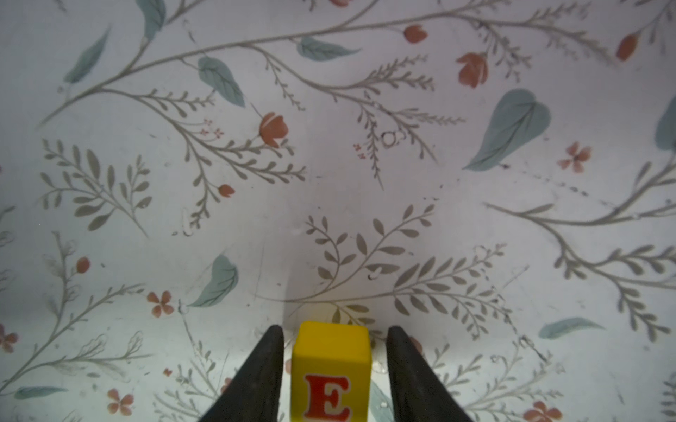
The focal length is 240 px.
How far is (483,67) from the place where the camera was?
8.8cm

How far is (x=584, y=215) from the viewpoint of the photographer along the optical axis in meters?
0.091

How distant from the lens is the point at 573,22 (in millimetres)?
84

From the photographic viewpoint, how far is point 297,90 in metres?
0.093

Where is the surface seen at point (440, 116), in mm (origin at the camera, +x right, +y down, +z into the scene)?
(40, -32, 90)

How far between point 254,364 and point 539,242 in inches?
4.43

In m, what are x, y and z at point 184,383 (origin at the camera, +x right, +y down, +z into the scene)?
(-0.071, 0.077, 0.111)

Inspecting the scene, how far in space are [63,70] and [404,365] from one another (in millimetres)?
168

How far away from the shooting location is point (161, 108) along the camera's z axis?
97mm

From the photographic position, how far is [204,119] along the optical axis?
0.096 metres

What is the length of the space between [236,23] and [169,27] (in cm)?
2.7

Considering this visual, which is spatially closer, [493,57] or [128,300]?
[493,57]

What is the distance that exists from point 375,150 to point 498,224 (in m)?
0.056

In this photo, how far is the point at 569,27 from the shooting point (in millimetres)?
84

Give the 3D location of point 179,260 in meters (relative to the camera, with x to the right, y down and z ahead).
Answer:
(-0.068, 0.022, 0.104)

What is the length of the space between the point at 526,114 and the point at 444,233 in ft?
0.167

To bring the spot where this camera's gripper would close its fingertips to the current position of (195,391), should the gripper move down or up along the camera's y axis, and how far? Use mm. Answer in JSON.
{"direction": "down", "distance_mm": 30}

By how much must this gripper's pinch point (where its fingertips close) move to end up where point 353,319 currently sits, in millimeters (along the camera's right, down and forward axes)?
(7, -6, 7)

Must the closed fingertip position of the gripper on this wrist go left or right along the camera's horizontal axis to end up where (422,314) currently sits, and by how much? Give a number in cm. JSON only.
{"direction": "right", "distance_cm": 3.6}

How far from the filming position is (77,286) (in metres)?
0.109

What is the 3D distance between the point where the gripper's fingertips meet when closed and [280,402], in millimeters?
44

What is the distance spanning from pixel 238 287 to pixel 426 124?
101 mm

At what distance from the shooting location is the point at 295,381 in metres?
0.085
